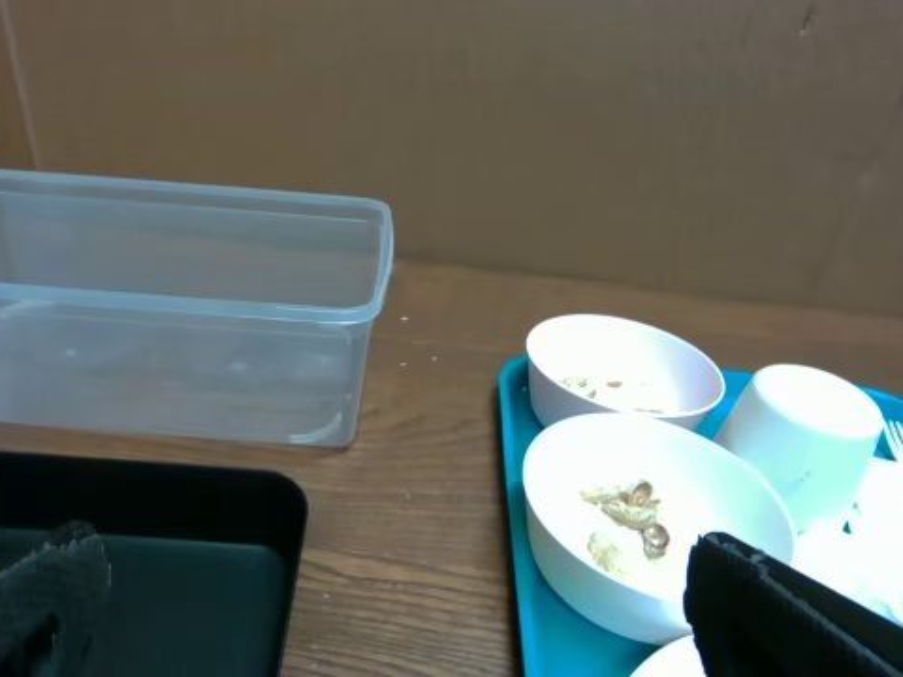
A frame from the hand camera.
**Question:** Approach-axis distance from fingertips to the teal tray @ [570, 647], please. [cm] Leave out the unit.
**Answer:** 11

**Question:** Approach-axis distance from fingertips to the white napkin @ [892, 565], please. [cm] Leave out the unit.
**Answer:** 14

**Question:** Approach-axis distance from fingertips to the white bowl @ [599, 450], please. [cm] Leave out the unit.
**Answer:** 19

**Question:** Relative to the gripper's current aim, how far over and up or down is the white napkin @ [892, 565]? [cm]
**Answer:** right by 24, then down by 15

